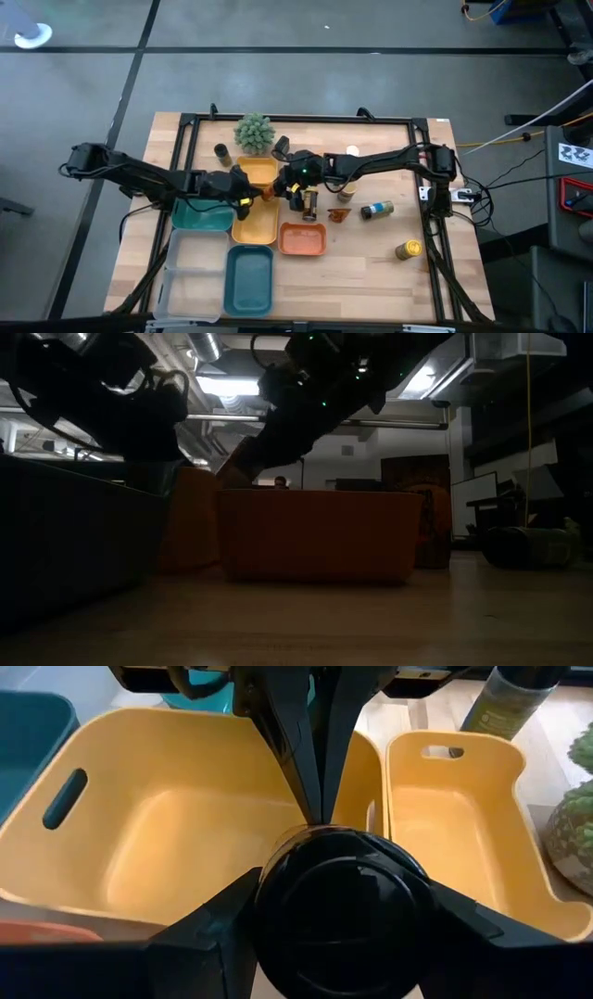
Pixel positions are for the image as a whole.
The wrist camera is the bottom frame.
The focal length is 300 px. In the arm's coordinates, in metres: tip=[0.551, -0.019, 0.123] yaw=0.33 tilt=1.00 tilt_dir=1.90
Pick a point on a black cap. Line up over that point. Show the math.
Black cap: pixel (343, 907)
Where the gripper would land: (325, 883)
Error right in the image ≈ 0.001 m
Error up in the image ≈ -0.021 m
Image right, in the arm's axes = (cos(yaw), sin(yaw)) = (cos(0.33), sin(0.33)) = (0.946, 0.324)
Image up, in the arm's axes = (-sin(yaw), cos(yaw)) = (-0.324, 0.946)
Move = error right × image right + error up × image up = 0.001 × (0.946, 0.324) + (-0.021) × (-0.324, 0.946) = (0.008, -0.020) m
Target = tip + move = (0.551, -0.019) + (0.008, -0.020) = (0.559, -0.039) m
Distance to move = √(0.008² + (-0.020)²) = 0.022 m
Lined up before the move (within 0.02 m)? 0.022 ≥ 0.02, so no
